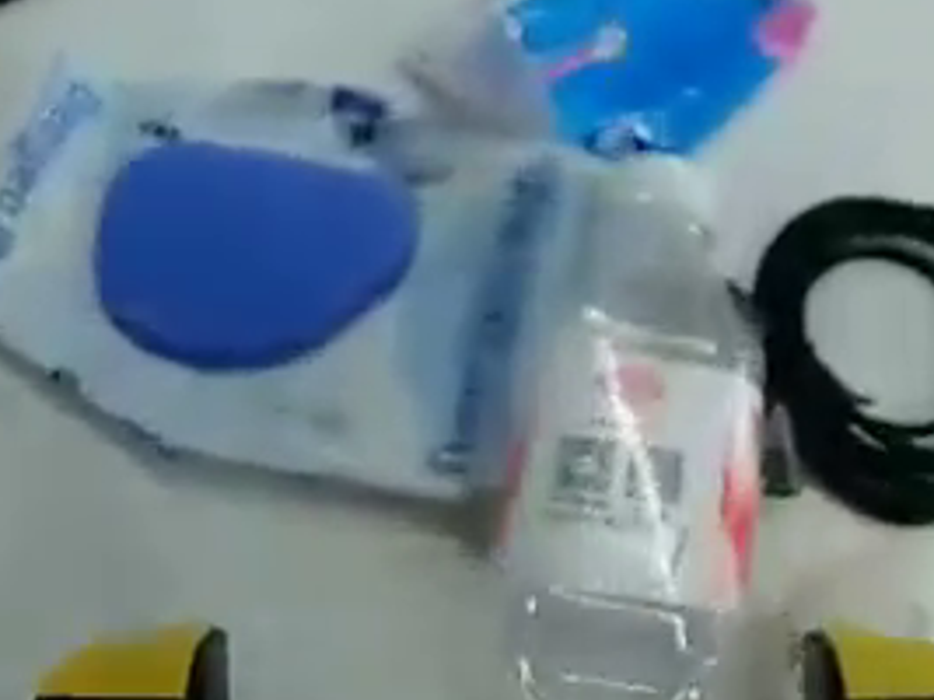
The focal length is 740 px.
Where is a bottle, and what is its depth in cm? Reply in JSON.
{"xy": [627, 488], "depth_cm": 13.3}
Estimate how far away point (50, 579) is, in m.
0.171
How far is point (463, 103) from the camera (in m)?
0.247
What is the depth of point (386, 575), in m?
0.176
